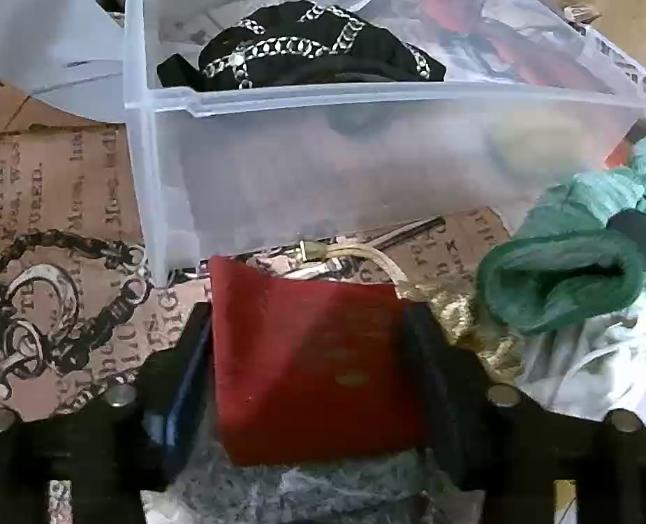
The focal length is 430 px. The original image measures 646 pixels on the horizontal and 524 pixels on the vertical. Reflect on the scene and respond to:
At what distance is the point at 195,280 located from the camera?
0.485ft

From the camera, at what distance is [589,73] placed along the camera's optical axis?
0.207 meters

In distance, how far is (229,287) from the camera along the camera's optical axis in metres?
0.119

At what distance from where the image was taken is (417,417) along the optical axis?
0.104 meters

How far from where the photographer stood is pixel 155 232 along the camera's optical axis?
11.8 centimetres

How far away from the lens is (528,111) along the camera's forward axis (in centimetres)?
13.7

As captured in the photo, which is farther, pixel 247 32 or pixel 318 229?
pixel 247 32

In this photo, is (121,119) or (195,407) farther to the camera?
(121,119)

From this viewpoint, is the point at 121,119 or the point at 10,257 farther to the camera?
the point at 121,119

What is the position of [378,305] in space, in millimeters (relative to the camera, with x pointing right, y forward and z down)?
(17, 127, 13)

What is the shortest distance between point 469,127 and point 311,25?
8.7 cm

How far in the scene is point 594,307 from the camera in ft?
0.367

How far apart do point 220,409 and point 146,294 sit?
6.4 centimetres

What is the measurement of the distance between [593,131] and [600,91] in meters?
0.059

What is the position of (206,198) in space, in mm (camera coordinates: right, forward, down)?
(-32, 115, -17)

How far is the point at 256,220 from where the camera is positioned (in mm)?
138

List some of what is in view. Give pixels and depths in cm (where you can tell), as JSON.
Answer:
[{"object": "crumpled grey plastic bag", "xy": [313, 495], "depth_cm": 9.7}, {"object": "clear plastic bin", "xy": [383, 146]}, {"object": "red pouch", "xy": [313, 355], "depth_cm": 11.0}]

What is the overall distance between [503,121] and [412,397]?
0.098 m
